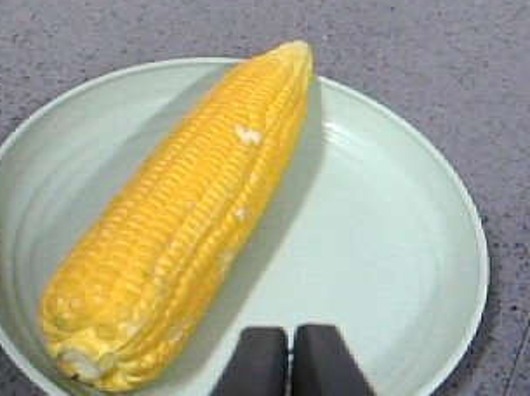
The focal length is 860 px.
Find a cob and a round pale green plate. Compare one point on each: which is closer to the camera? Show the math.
Cob: at (132, 289), depth ≈ 27.5 cm
Round pale green plate: at (369, 245), depth ≈ 35.4 cm
Depths: 27.5 < 35.4
Answer: cob
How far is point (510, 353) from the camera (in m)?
0.33
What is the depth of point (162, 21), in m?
0.45
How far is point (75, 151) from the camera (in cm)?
35.7
